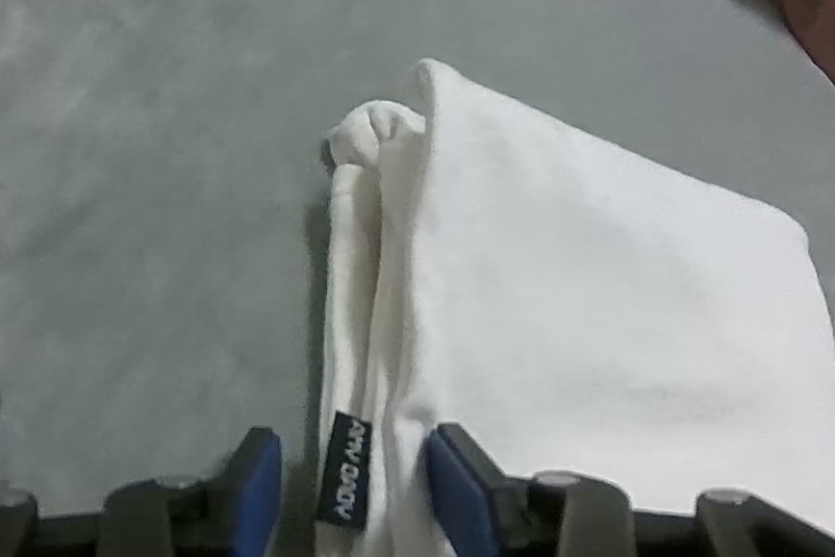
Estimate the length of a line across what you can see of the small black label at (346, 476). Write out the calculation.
Real size ≈ 2.3 cm
Edges: (340, 528), (355, 415)
Apparent size = √((355 − 340)² + (528 − 415)²) = 114 px
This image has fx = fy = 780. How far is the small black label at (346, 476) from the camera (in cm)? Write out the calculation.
Depth = focal length × real size / apparent size = 780 × 2.3 / 114 = 15.7 cm
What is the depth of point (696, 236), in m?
0.21
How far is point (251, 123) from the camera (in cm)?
22.0
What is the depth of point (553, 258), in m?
0.18
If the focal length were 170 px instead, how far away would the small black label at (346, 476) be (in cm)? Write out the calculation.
Depth = focal length × real size / apparent size = 170 × 2.3 / 114 = 3.4 cm
